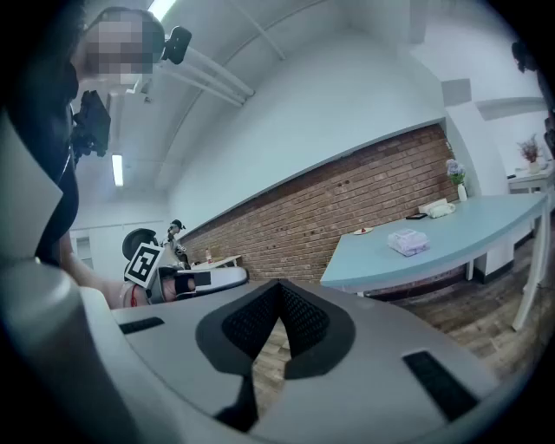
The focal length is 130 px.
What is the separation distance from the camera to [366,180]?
3.273 feet

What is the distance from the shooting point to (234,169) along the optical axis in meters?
1.647

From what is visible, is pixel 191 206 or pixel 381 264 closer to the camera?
pixel 381 264

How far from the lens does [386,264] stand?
37.7 cm

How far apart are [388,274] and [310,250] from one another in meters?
1.002

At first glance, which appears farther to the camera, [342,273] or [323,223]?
[323,223]

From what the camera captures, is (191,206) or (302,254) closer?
(302,254)

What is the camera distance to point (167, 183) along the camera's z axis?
3219 millimetres

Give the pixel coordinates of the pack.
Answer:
(408, 243)

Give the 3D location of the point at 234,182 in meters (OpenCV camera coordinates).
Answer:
(-0.597, -0.481, 1.666)

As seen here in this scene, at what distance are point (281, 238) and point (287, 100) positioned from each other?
5.165 feet

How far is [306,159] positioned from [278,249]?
3.344ft

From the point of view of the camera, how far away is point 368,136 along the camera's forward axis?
0.837 metres

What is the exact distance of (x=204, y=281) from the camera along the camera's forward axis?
15.9 cm

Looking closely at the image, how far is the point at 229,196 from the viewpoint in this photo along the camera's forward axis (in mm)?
1742

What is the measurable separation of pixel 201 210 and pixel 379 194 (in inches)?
102.96

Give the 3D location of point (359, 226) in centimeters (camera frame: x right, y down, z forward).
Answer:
(70.9, 7.2, 105.9)

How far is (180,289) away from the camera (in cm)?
14.7
